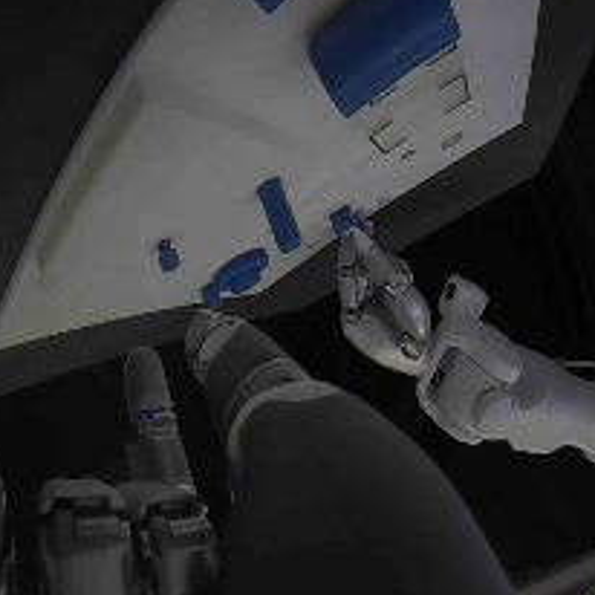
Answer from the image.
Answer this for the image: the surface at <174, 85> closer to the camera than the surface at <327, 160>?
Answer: Yes.
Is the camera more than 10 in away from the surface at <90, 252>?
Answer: No.
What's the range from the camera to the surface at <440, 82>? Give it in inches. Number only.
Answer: 8
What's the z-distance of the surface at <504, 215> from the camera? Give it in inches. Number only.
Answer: 45
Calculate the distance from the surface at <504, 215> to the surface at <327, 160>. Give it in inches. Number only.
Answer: 42
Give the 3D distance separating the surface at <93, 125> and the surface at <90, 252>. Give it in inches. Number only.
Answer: 3
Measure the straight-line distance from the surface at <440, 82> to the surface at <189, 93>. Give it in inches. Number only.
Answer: 5
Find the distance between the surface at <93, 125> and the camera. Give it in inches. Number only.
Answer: 5
